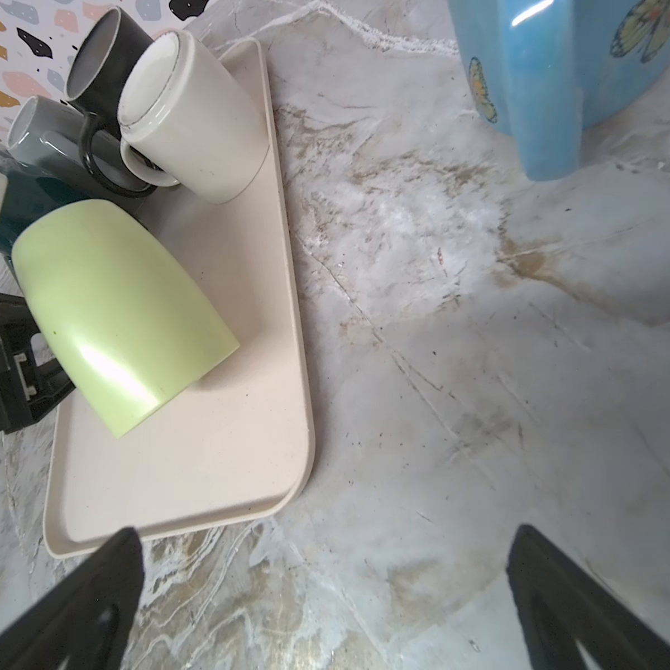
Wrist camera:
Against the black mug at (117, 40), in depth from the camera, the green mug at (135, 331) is closer.
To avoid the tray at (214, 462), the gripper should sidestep right.
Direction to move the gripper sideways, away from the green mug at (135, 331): right.
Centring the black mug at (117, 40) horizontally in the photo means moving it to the right.
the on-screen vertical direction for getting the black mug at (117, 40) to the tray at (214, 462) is down
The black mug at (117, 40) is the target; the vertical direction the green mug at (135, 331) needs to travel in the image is up.
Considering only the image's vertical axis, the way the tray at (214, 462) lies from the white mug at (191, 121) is down.
